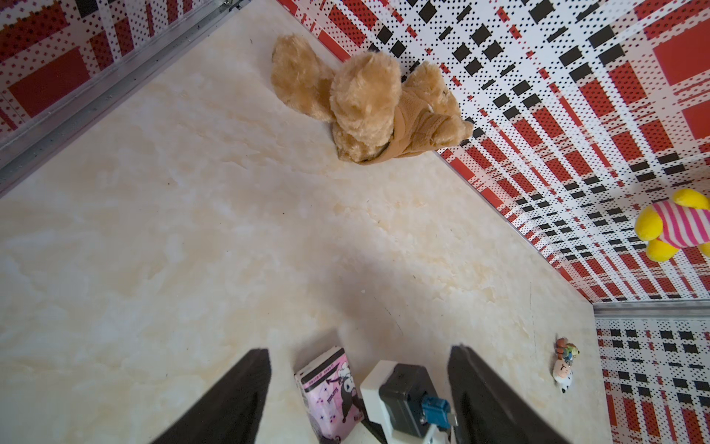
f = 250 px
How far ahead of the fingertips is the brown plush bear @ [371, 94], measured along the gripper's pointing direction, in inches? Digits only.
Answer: 6.9
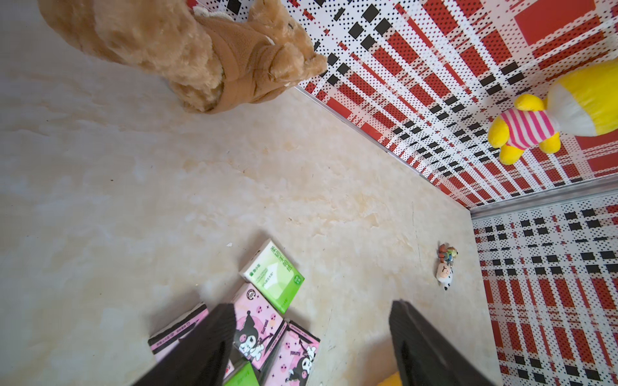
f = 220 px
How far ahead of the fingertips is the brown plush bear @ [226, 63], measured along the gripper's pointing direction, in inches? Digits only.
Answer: 8.5
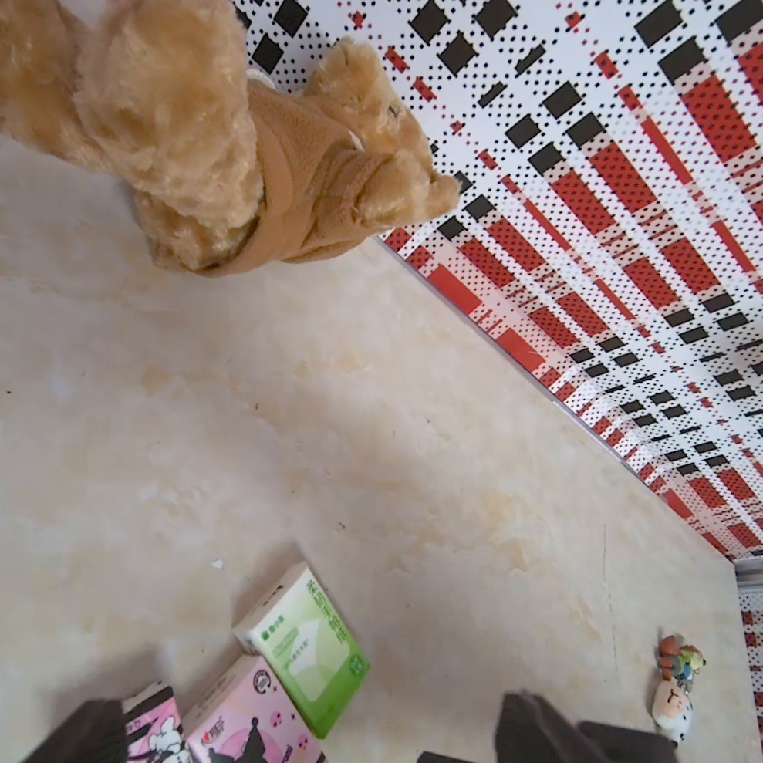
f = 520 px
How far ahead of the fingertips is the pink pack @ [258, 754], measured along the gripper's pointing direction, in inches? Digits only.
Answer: 4.1
